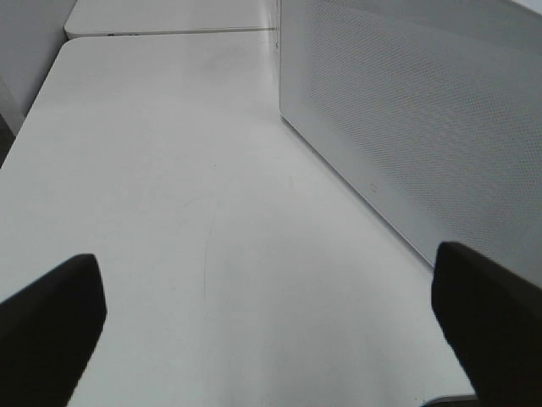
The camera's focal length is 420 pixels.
Q1. Which is nearer to us in this shot, pixel (115, 62) or pixel (535, 182)?
A1. In the comparison between pixel (115, 62) and pixel (535, 182), the closer to the camera is pixel (535, 182).

Q2. In this picture, how far from the camera is pixel (132, 323)?
A2. From the viewpoint of this photo, pixel (132, 323) is 37.3 centimeters away.

Q3. quick check: pixel (76, 71) or pixel (338, 364) closer to cam?
A3. Between pixel (76, 71) and pixel (338, 364), the one closer to the camera is pixel (338, 364).

Q4. From the camera, how far is pixel (462, 323)?
A4. The depth of pixel (462, 323) is 10.7 centimeters.

Q5. What's the as-the-crow-flies distance from pixel (115, 62) to pixel (76, 71)?
A5. A straight line from pixel (115, 62) to pixel (76, 71) would be 5.9 centimeters long.

Q6. Give me the direct distance from pixel (132, 323) to pixel (462, 323).
A6. Taking depth into account, pixel (132, 323) and pixel (462, 323) are 32.8 centimeters apart.

